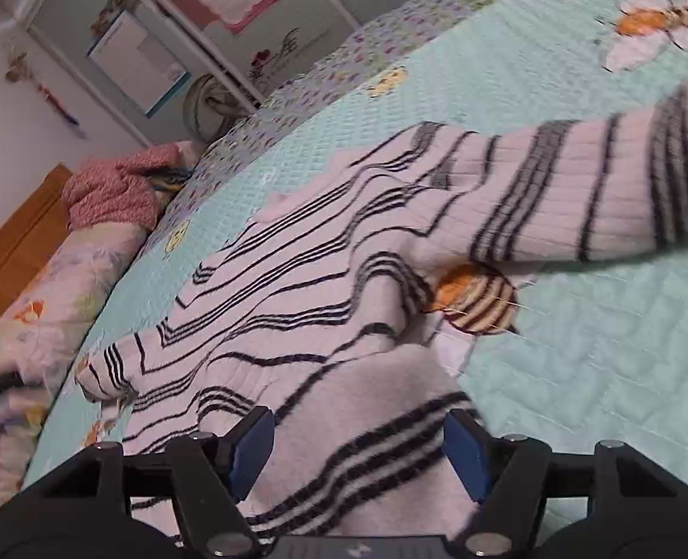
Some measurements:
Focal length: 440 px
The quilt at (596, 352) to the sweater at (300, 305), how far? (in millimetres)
209 mm.
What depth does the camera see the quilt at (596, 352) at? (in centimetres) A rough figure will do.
16 cm.
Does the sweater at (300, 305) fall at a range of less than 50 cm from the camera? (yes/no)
Yes.
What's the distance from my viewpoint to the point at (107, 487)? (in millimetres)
67 mm.
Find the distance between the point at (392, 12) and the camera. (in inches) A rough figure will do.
47 in.
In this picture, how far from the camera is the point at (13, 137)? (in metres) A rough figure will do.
1.70 m.
